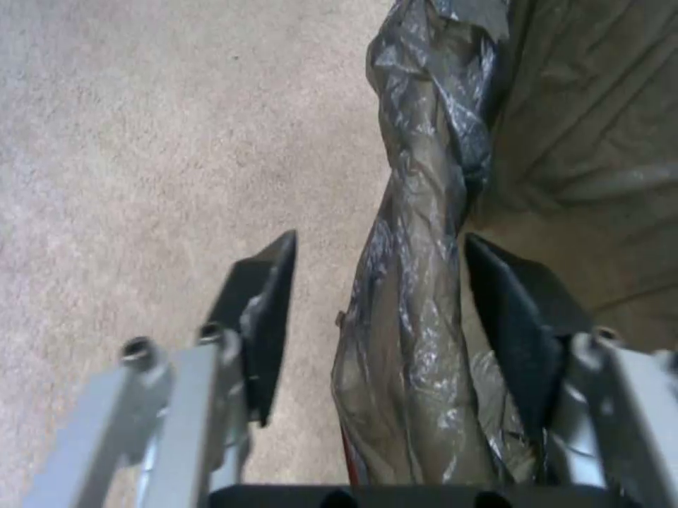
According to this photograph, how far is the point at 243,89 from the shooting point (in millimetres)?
325

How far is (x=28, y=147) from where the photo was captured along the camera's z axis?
10.61 inches

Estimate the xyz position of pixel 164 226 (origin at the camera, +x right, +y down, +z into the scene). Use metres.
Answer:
(-0.139, -0.019, 0.274)

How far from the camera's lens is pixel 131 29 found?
0.32m

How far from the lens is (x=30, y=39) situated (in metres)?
0.29

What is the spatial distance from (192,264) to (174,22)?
0.622 ft

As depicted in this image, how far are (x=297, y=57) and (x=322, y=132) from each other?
70 mm

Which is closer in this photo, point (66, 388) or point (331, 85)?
point (66, 388)

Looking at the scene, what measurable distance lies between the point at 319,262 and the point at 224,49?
18.4 cm

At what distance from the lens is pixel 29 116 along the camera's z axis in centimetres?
27.6

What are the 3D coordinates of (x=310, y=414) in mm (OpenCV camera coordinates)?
(-22, 87, 257)

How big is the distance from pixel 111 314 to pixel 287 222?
0.14 m

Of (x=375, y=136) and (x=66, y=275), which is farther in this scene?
(x=375, y=136)

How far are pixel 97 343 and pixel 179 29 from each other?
0.744ft

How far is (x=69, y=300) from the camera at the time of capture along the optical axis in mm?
246

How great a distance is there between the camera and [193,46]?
327mm

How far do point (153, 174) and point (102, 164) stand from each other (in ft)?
0.13

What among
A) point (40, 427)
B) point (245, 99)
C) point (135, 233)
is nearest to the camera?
point (40, 427)

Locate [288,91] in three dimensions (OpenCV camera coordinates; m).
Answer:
(-0.050, -0.122, 0.337)

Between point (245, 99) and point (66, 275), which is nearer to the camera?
point (66, 275)

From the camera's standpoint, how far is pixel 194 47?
0.33m

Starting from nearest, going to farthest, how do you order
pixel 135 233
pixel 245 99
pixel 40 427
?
pixel 40 427, pixel 135 233, pixel 245 99

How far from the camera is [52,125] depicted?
278mm
